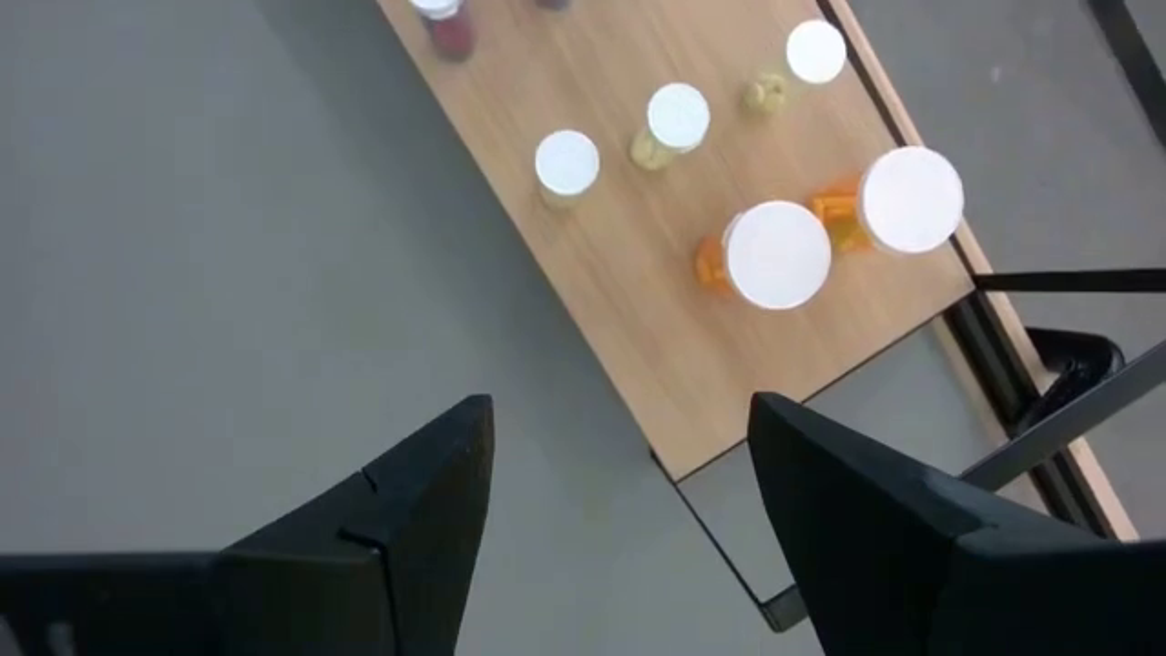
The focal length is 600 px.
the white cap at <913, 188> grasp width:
44 mm.
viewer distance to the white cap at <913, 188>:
247 mm.
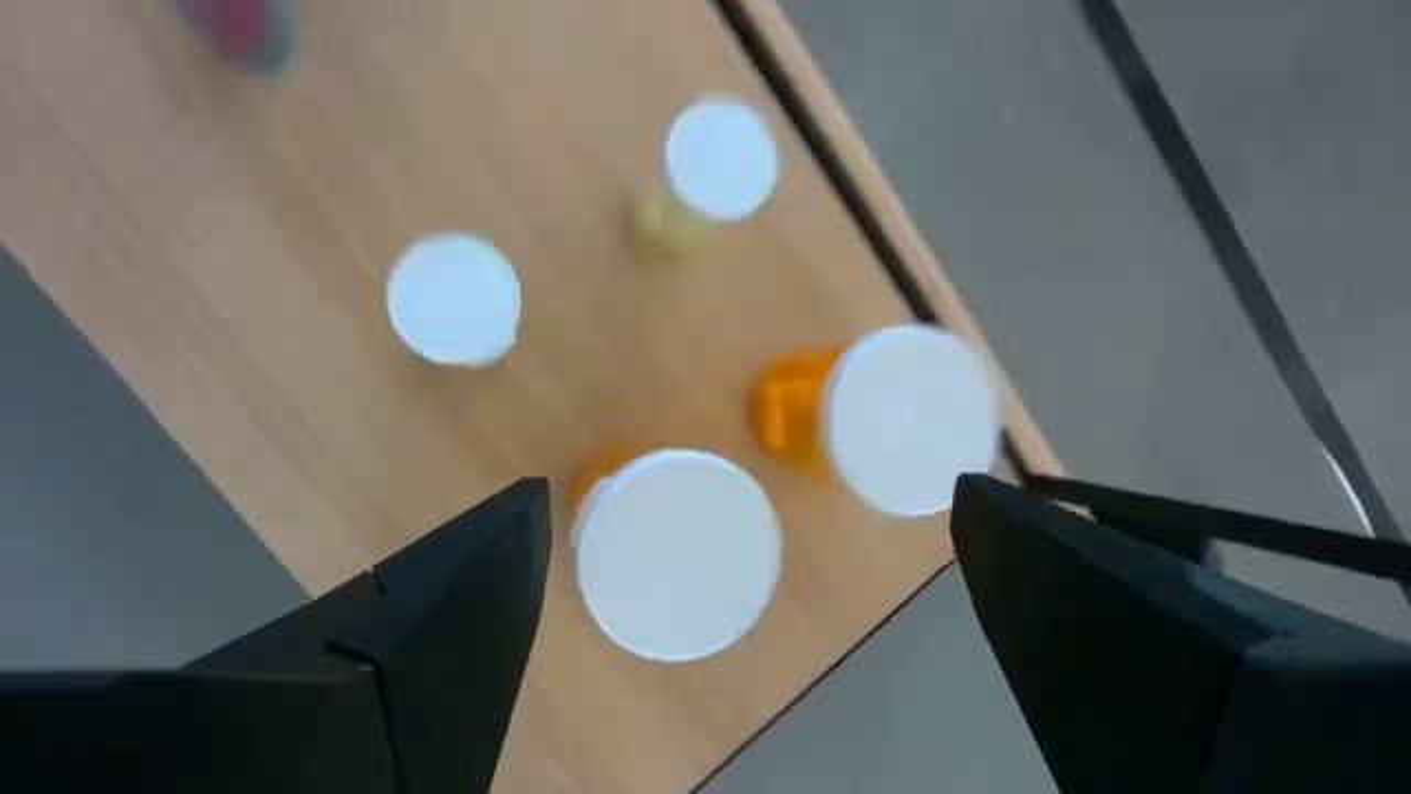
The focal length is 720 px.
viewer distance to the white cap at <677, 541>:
151 mm.
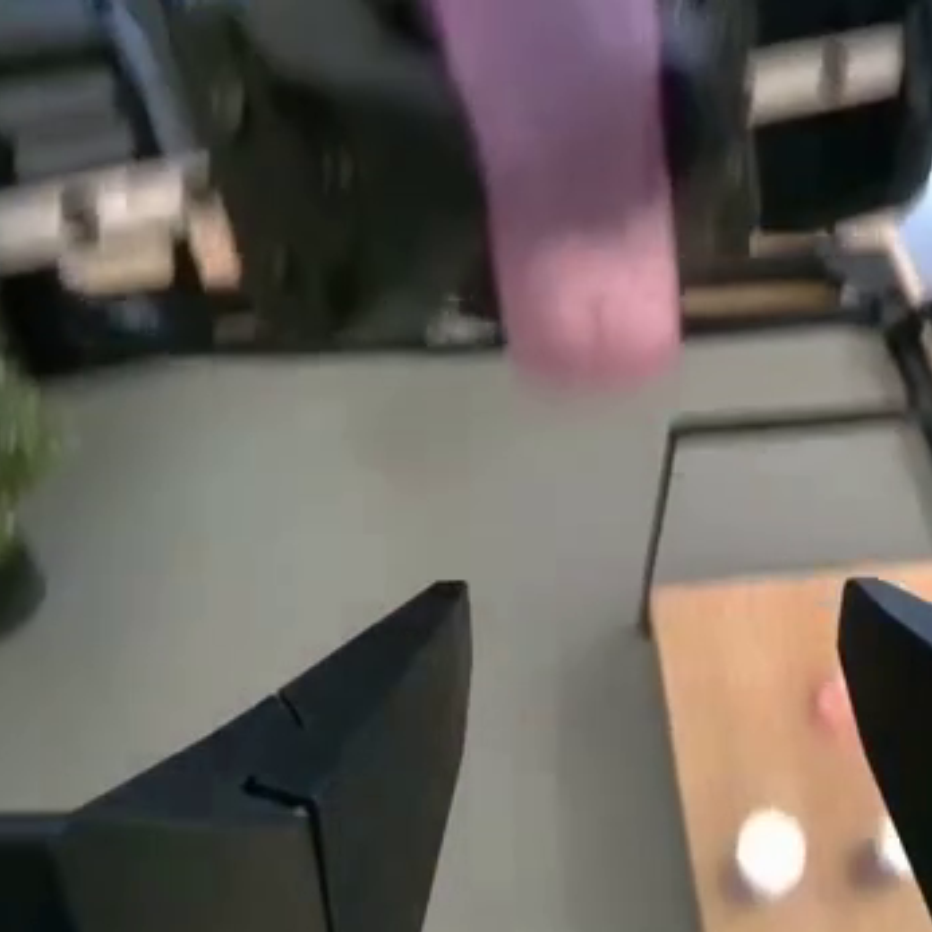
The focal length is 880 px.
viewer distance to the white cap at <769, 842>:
336 mm.
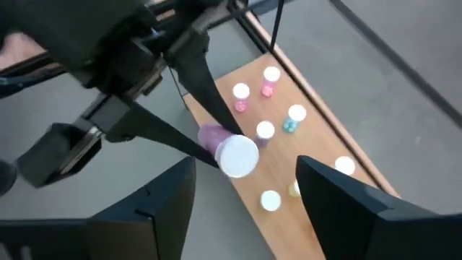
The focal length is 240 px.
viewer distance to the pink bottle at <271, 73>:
381 mm.
